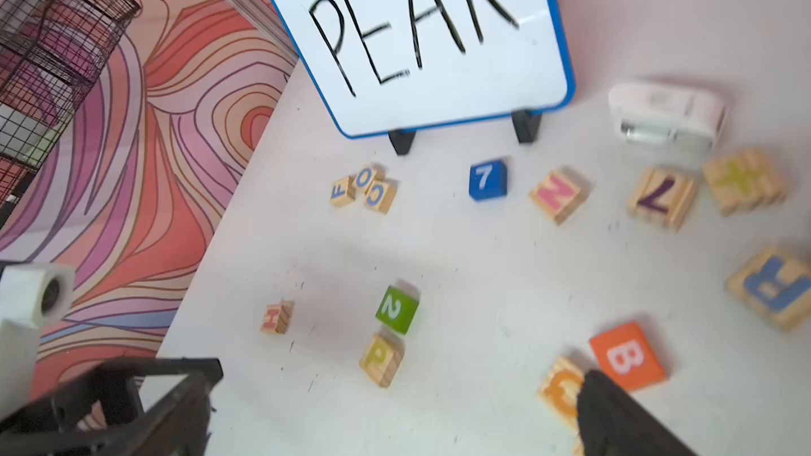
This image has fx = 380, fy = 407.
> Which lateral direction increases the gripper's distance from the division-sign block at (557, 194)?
Left.
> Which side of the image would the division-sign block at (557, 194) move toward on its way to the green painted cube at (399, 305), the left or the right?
Left.
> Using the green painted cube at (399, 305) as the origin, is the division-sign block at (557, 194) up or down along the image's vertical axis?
Up.
